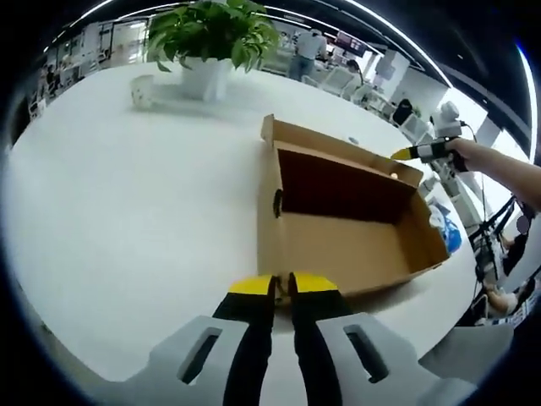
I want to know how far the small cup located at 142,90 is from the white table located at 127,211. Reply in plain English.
Somewhere around 12.9 inches.
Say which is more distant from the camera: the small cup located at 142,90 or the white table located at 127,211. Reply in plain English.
The small cup.
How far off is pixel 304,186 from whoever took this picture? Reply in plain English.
It's roughly 9.3 inches from the lens.
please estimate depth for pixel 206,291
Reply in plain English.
Approximately 6.4 inches.
